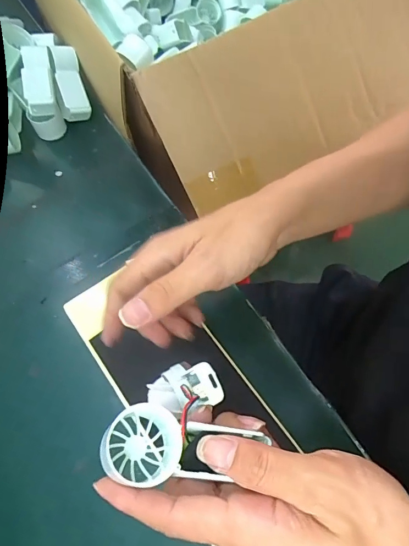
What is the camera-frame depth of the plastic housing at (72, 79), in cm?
49.2
